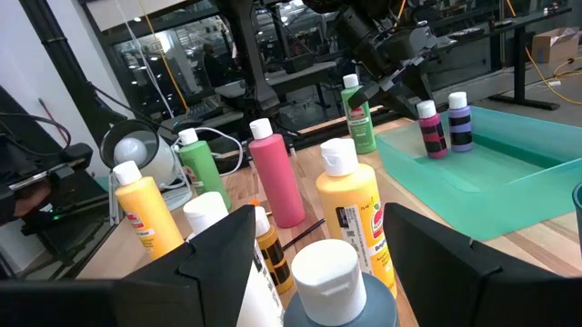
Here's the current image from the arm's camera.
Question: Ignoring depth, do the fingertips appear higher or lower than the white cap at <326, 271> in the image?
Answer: Higher.

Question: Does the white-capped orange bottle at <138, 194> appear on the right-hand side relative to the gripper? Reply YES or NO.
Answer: NO.

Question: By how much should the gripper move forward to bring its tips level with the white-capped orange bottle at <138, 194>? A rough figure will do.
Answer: 9 inches.

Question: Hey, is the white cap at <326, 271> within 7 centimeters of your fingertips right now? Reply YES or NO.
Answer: YES.

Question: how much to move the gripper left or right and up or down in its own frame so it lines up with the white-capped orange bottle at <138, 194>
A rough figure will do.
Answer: 8 inches left / 4 inches down.

